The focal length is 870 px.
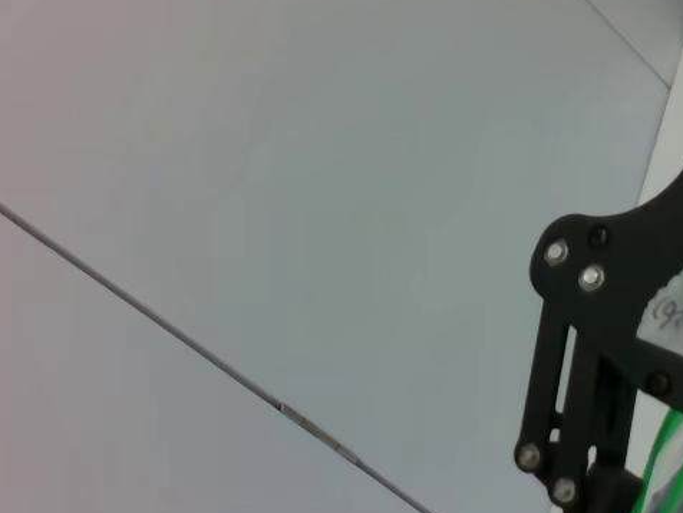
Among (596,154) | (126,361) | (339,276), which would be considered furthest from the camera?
(596,154)

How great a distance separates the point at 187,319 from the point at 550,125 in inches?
10.95

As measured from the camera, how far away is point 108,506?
0.348m

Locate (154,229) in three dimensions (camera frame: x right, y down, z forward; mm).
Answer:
(-82, -12, 386)

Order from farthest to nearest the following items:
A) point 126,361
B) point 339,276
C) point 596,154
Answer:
point 596,154 → point 339,276 → point 126,361

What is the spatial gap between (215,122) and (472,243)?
159 millimetres

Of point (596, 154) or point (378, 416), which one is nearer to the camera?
point (378, 416)

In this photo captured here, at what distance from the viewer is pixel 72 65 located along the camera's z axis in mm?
384

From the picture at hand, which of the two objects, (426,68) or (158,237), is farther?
(426,68)

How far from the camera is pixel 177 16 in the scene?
416 millimetres

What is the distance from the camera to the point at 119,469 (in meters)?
0.354

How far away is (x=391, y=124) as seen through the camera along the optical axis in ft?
1.553

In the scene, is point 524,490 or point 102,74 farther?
point 524,490

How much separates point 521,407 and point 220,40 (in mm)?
247

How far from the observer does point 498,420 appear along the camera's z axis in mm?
463

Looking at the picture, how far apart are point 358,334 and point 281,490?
0.279ft

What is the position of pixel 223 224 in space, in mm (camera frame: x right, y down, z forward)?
(-54, -14, 404)

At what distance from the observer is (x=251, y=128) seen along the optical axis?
0.424m

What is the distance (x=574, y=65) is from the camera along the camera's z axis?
0.573m

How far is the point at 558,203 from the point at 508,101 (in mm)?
69

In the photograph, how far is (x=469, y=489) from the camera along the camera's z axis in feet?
1.448

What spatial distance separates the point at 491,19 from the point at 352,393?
0.840 ft

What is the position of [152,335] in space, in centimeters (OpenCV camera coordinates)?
(-8.0, 3.4, 37.4)
